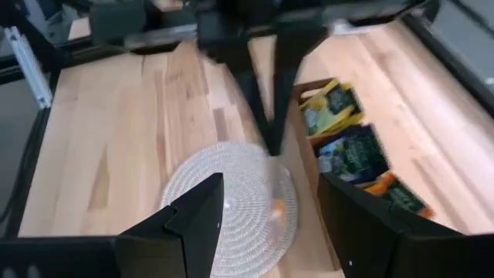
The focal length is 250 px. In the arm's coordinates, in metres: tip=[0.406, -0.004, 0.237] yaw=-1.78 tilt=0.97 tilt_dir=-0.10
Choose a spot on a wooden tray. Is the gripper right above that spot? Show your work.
Wooden tray: pixel (309, 147)
Spot straight below the gripper: (290, 264)
Error right in the image: about 0.038 m
Error up in the image: about 0.133 m
Image right, in the arm's axes = (cos(yaw), sin(yaw)) = (cos(-1.78), sin(-1.78)) = (-0.208, -0.978)
Image up, in the arm's axes = (-sin(yaw), cos(yaw)) = (0.978, -0.208)
Move = error right * image right + error up * image up = 0.038 * (-0.208, -0.978) + 0.133 * (0.978, -0.208) = (0.122, -0.065) m
Target = tip + move = (0.406, -0.004) + (0.122, -0.065) = (0.528, -0.069) m
Length of the move = sqrt(0.122^2 + (-0.065)^2) = 0.138 m
Lined up (within 0.02 m)? 0.138 >= 0.02, so no
